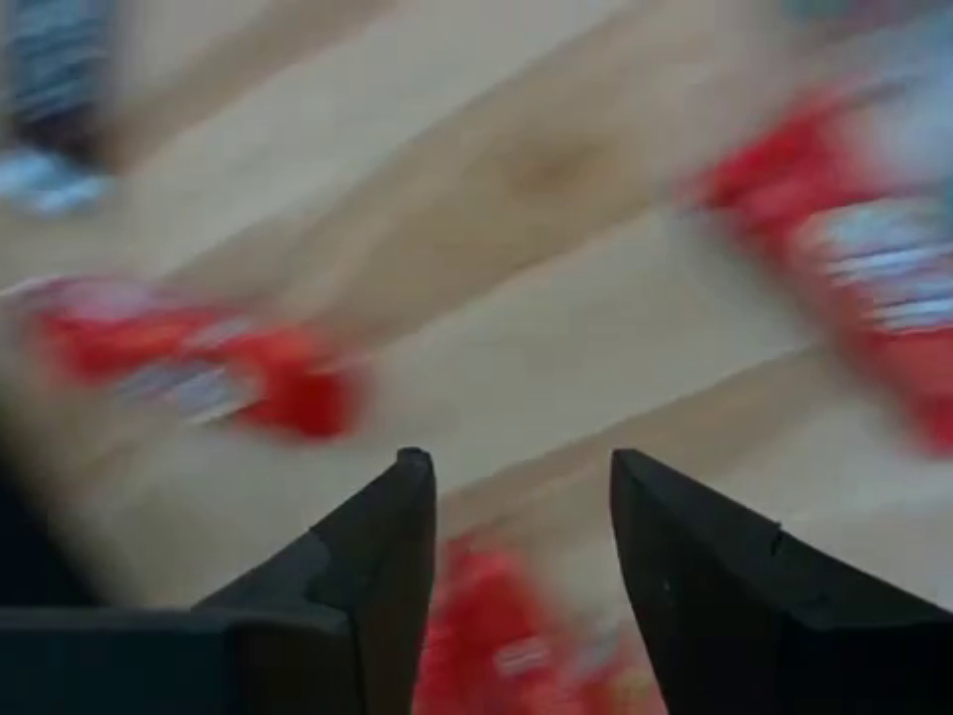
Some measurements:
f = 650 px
**Measured only along the gripper's pointing direction, how far away from the fingertips is the red candy near (940, 320) in cm?**
about 3.1cm

**How should I move — left/right, up/down — so the gripper aims at the red candy near (940, 320) in cm?**
8.8cm to the right, 1.8cm up

